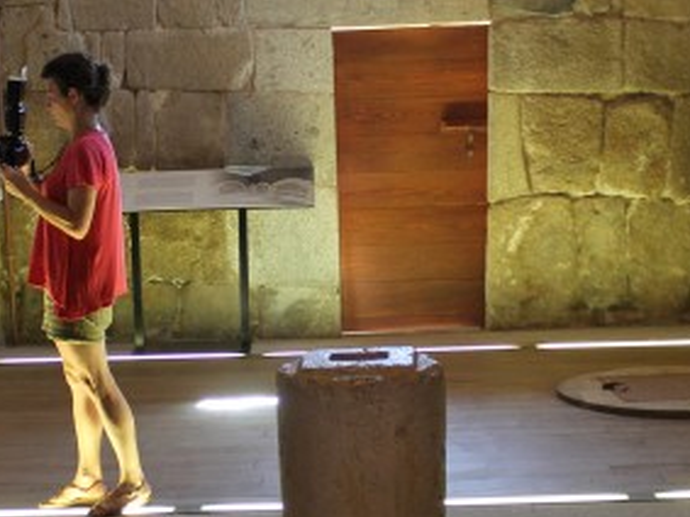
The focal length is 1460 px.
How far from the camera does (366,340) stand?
815 cm

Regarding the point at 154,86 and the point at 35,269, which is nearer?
the point at 35,269

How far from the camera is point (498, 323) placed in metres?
8.19

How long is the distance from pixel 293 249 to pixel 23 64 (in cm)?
178

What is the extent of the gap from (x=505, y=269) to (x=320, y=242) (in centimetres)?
104

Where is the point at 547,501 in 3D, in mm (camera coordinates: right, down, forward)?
(648, 779, 4704)

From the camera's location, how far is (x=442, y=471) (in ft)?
8.57

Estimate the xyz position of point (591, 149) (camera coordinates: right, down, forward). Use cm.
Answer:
(134, -59, 811)

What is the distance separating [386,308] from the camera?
8.29 metres

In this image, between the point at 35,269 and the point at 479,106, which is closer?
the point at 35,269

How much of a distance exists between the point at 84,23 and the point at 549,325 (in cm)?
305

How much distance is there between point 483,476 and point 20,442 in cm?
187

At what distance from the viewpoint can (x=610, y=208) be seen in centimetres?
817

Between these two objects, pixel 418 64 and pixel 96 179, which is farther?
pixel 418 64

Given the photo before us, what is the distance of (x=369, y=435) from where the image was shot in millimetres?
2511

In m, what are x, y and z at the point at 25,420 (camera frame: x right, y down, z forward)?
(-1.34, 0.68, 6.05)

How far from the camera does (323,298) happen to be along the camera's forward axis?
8120 mm

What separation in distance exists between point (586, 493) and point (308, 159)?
11.9 ft

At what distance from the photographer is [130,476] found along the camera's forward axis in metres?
4.68

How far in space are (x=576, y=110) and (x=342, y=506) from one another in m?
5.84

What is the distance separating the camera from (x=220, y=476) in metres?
5.09
